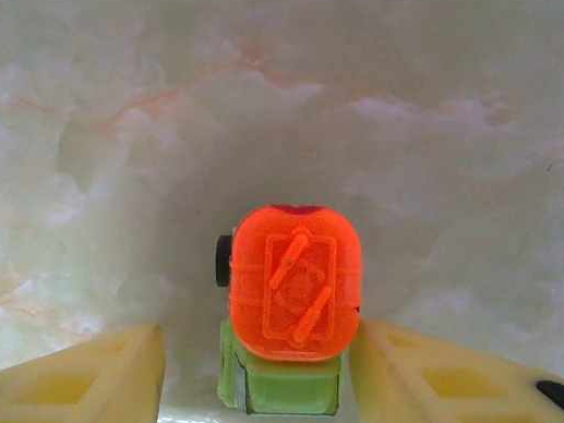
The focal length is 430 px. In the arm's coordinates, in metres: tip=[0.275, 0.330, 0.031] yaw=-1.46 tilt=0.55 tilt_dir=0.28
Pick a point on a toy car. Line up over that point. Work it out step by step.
Toy car: pixel (288, 263)
Going straight down, the gripper lands at: (257, 342)
Gap right in the picture ≈ 0.008 m
Gap up in the picture ≈ 0.018 m
Picture right, in the arm's axes = (cos(yaw), sin(yaw)) = (cos(-1.46), sin(-1.46)) = (0.111, -0.994)
Picture up, in the arm's axes = (-sin(yaw), cos(yaw)) = (0.994, 0.111)
Move = gap right × picture right + gap up × picture up = 0.008 × (0.111, -0.994) + 0.018 × (0.994, 0.111) = (0.019, -0.006) m
Target = tip + move = (0.275, 0.330) + (0.019, -0.006) = (0.294, 0.324) m
Length of the move = √(0.019² + (-0.006)²) = 0.01992 m
Already lined up (within 0.02 m)? 0.01992 < 0.02, so yes
